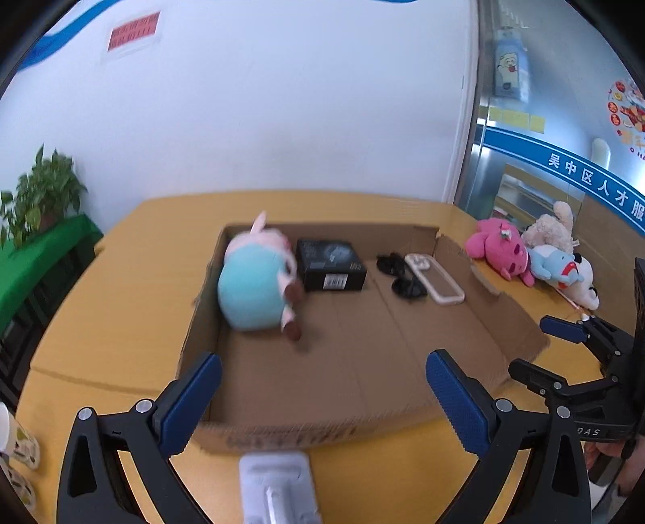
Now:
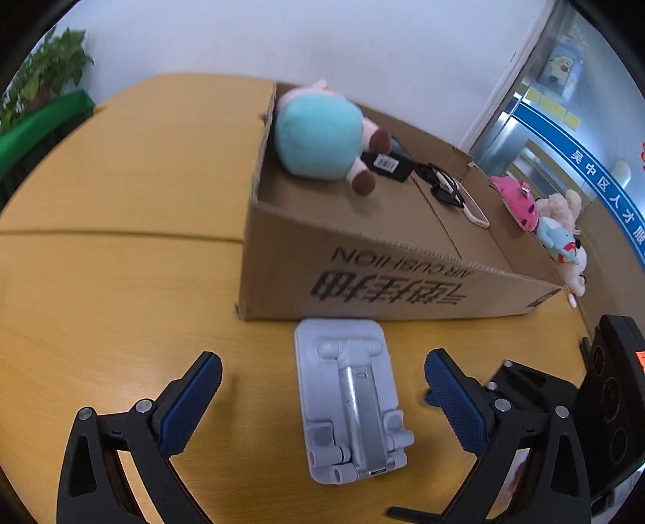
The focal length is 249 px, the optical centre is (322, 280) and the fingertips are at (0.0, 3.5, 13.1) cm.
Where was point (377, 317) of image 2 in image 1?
[303, 449]
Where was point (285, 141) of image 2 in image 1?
[224, 306]
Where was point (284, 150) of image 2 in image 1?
[226, 313]
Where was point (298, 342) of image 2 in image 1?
[240, 470]
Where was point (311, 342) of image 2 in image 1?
[248, 471]
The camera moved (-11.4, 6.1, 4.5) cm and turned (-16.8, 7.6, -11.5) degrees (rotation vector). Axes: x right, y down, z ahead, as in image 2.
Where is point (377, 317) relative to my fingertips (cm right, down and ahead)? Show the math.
Same point in image 1: (303, 449)
Lens distortion: too large to triangulate
Estimated depth ~ 18.0 cm
Right of the camera ~ 4.1 cm
Down from the camera ~ 2.8 cm
From the fingertips = (right, down, depth) - fingertips = (4.1, 2.8, 18.0) - (0.0, 3.5, 13.1) = (4.1, -0.7, 4.9) cm
If I closed now, would that point be between the fingertips? no
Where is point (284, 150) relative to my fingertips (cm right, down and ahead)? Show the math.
Same point in image 1: (226, 313)
Lens distortion: noticeable, but triangulation still works here
Corrected for the turn = (226, 313) rotated by (16.8, -7.6, 11.5) degrees = (186, 214)
Shift in x = 186 - 284 = -98 px
Pixels from centre = 186 - 322 = -136 px
Depth = (focal length * move right - pixels from centre * move ahead) / shift = (249 * (-11.4) - (-136) * 4.5) / (-98) = (-2838.6 - (-612)) / (-98) = -2226.6 / (-98) = 22.7 cm
Right of the camera ~ -3.9 cm
Down from the camera ~ -13.2 cm
From the fingertips = (right, down, depth) - fingertips = (-3.9, -13.2, 22.7) - (0.0, 3.5, 13.1) = (-3.9, -16.7, 9.6) cm
If I closed now, would that point be between the fingertips? no
